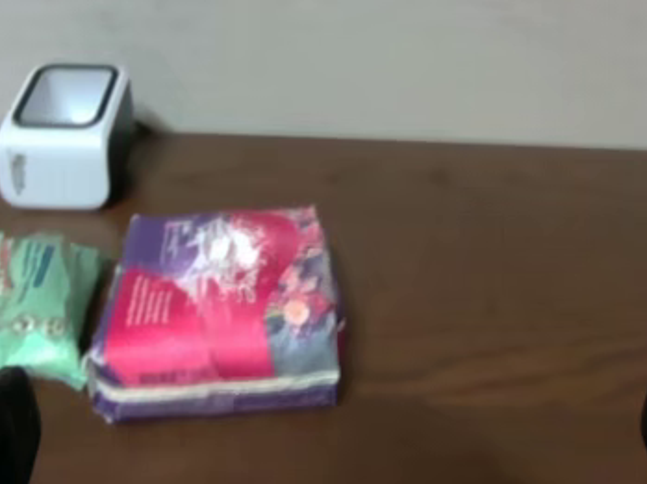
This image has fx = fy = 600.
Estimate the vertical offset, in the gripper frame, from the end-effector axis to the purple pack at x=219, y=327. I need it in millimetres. 103 down
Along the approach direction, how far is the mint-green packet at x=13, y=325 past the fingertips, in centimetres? 18.5
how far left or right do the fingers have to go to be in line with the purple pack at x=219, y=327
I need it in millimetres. 55 to the left
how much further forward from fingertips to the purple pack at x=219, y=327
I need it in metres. 0.166
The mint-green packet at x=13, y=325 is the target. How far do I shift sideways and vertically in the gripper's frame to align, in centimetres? 16.7 to the left and 11.6 down
